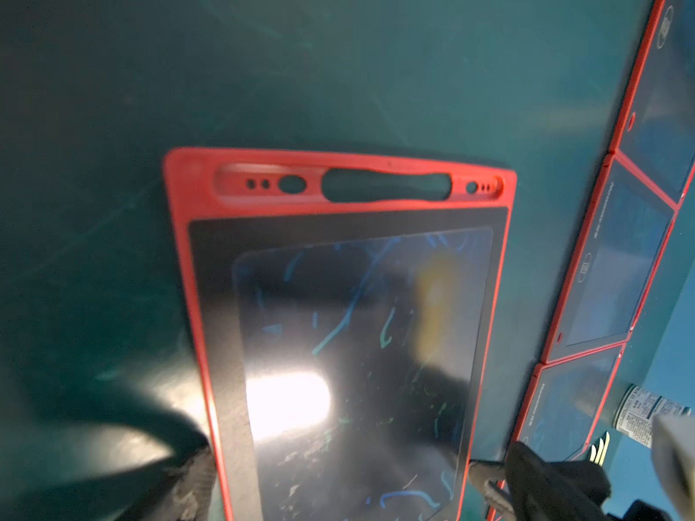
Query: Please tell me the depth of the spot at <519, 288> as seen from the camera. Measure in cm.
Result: around 17.0 centimeters
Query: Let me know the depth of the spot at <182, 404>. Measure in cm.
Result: around 8.6 centimeters
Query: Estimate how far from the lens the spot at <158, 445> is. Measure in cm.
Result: around 8.5 centimeters
